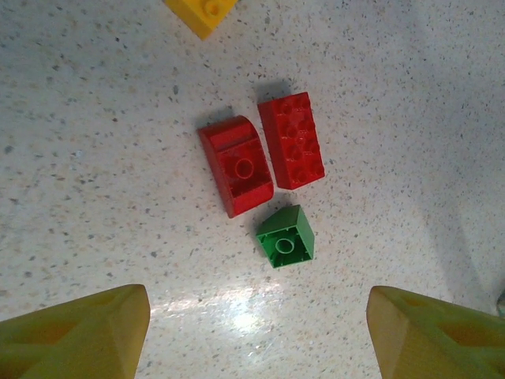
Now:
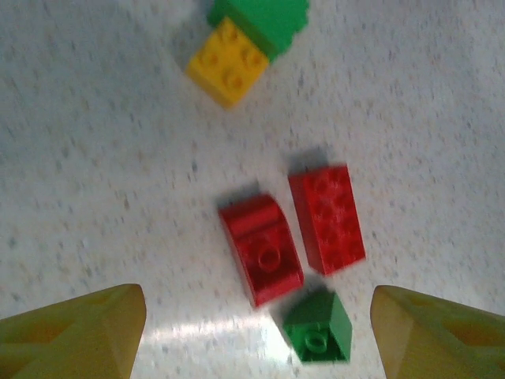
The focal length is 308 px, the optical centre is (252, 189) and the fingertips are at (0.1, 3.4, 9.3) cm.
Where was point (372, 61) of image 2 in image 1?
[328, 8]
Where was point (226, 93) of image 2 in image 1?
[204, 19]
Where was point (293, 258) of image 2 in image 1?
[264, 170]
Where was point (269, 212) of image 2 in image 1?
[244, 129]
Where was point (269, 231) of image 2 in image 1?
[244, 145]
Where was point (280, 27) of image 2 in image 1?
out of view
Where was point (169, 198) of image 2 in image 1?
[153, 117]
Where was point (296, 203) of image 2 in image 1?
[265, 128]
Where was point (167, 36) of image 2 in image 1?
out of view
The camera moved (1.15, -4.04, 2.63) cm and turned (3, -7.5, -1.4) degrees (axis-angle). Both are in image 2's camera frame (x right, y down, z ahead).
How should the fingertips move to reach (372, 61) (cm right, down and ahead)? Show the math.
Match in image 1: (328, 8)
Lens distortion: small
With the camera's turn undone = (328, 8) rotated by (-3, 7.5, 1.4) degrees = (374, 24)
Shift in y = 24 − 61 = -37 px
Pixels from centre = 24 − 189 = -165 px
Depth = (focal length × move down − pixels from centre × move ahead) ÷ shift = (308 × (-4.04) − (-165) × 2.63) ÷ (-37) = (-1244.32 − (-433.95)) ÷ (-37) = -810.37 ÷ (-37) = 21.9 cm
Right of the camera = (x − centre x) × depth ÷ focal length = (372 − 252) × 21.9 ÷ 308 = 8.5 cm
Down from the camera = (y − centre y) × depth ÷ focal length = (61 − 189) × 21.9 ÷ 308 = -9.1 cm
From the fingertips = (right, down, depth) − fingertips = (8.5, -9.1, 21.9) − (0.1, 3.4, 9.3) = (8.4, -12.5, 12.6) cm
Would closing now pinch that exact spot? no
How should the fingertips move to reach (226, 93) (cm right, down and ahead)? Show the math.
Match in image 1: (204, 19)
Lens distortion: small
With the camera's turn undone = (204, 19) rotated by (-3, 7.5, 1.4) degrees = (249, 41)
Shift in y = 41 − 93 = -52 px
Pixels from centre = 41 − 189 = -148 px
Depth = (focal length × move down − pixels from centre × move ahead) ÷ shift = (308 × (-4.04) − (-148) × 2.63) ÷ (-52) = (-1244.32 − (-389.24)) ÷ (-52) = -855.08 ÷ (-52) = 16.4 cm
Right of the camera = (x − centre x) × depth ÷ focal length = (226 − 252) × 16.4 ÷ 308 = -1.4 cm
Down from the camera = (y − centre y) × depth ÷ focal length = (93 − 189) × 16.4 ÷ 308 = -5.1 cm
From the fingertips = (right, down, depth) − fingertips = (-1.4, -5.1, 16.4) − (0.1, 3.4, 9.3) = (-1.5, -8.5, 7.1) cm
Would closing now pinch that exact spot? no
